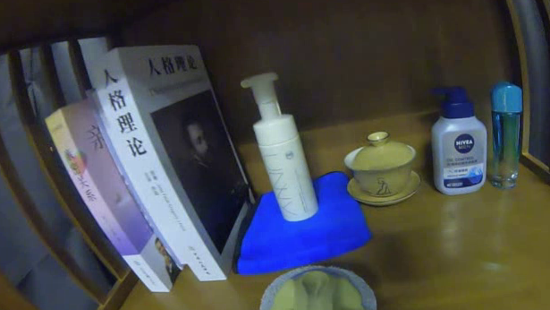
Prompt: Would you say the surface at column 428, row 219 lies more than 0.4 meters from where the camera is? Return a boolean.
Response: false

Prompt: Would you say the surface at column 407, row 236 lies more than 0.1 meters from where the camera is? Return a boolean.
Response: true

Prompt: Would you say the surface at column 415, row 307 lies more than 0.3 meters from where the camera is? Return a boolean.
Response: false

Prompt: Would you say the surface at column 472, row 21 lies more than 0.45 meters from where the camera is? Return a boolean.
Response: false

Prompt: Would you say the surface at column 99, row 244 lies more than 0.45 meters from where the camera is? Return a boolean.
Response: false

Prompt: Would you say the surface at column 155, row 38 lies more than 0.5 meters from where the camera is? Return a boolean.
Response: false

